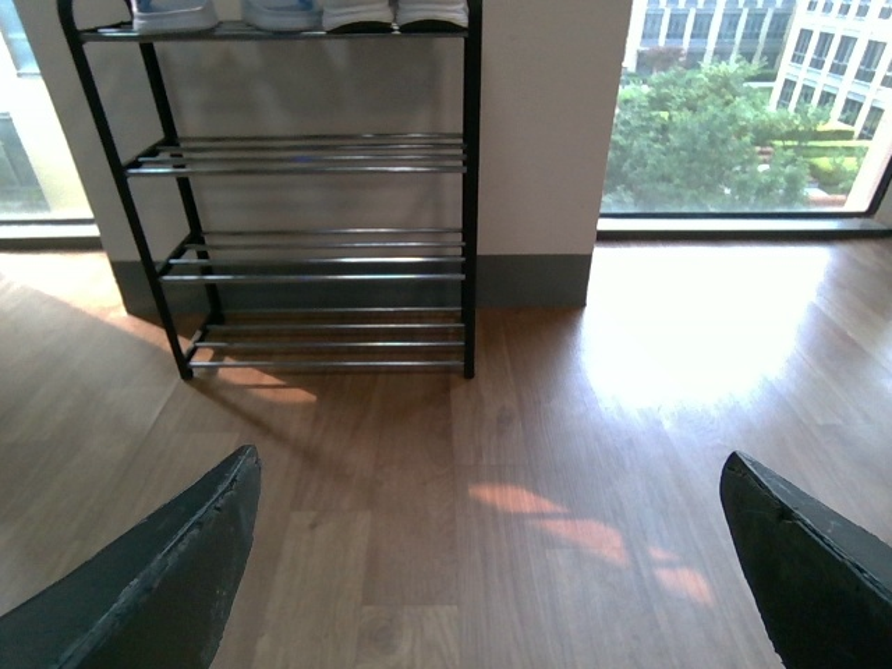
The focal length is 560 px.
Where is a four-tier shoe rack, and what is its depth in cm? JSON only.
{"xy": [397, 335], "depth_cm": 105.9}
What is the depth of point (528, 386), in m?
0.931
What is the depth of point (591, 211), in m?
1.046
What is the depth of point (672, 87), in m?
1.241
